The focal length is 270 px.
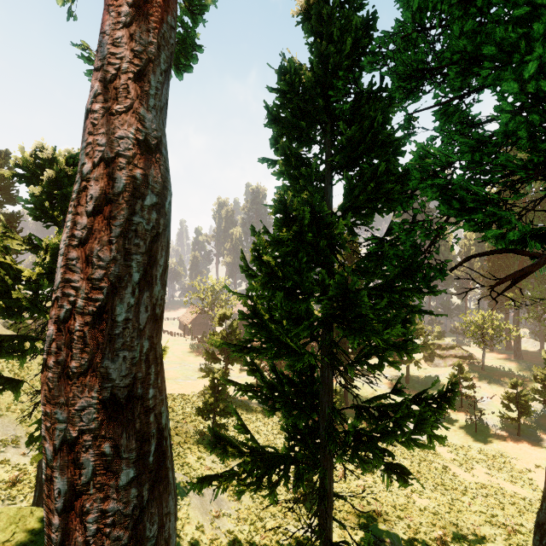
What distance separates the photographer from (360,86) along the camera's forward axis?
8.78 meters

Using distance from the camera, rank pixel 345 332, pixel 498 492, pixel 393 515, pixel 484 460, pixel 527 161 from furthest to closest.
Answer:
1. pixel 484 460
2. pixel 498 492
3. pixel 393 515
4. pixel 527 161
5. pixel 345 332

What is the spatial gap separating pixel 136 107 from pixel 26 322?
29.3m

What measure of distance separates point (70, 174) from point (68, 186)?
1011mm

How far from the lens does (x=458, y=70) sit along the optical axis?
23.7 ft

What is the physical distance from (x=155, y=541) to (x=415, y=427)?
20.4ft

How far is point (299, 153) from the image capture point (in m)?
9.84

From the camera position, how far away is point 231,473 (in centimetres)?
856

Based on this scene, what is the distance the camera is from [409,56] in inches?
322

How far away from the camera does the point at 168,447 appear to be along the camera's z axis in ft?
13.1

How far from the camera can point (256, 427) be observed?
29125 mm

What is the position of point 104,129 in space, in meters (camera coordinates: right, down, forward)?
(-2.35, -2.00, 3.80)

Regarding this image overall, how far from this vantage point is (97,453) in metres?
3.26

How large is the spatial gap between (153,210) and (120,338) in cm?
182

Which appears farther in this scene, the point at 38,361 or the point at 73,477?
the point at 38,361

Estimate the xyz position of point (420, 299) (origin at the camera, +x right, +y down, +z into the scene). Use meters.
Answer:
(4.38, 0.80, 8.12)

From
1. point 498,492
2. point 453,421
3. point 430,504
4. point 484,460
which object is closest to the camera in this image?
point 430,504

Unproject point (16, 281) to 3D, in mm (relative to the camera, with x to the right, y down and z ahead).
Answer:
(-9963, 315, 10609)

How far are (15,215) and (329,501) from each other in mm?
37923

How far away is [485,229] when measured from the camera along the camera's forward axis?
5.28 m

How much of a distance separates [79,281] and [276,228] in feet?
20.4

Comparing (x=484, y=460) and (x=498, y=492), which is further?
(x=484, y=460)
